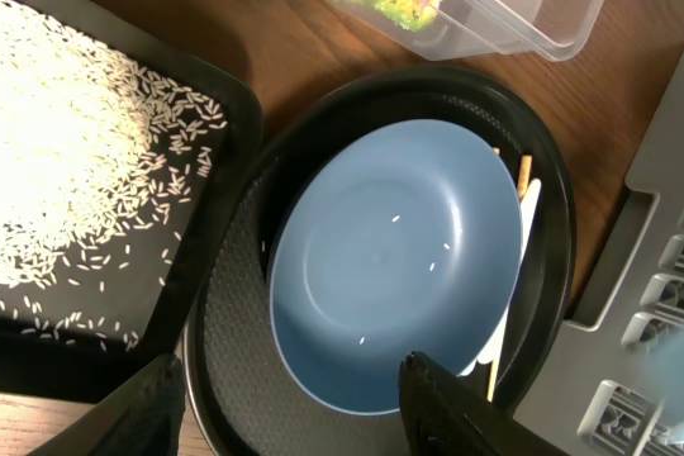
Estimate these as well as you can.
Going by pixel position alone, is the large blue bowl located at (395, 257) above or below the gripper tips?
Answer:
Above
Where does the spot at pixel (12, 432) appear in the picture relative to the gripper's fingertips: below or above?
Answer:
Below
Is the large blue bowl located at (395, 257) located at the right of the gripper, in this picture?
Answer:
Yes
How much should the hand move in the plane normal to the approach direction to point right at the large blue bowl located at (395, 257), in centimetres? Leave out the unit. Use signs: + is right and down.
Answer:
[8.0, 8.8]
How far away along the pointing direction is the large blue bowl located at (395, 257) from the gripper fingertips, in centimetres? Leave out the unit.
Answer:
20.6
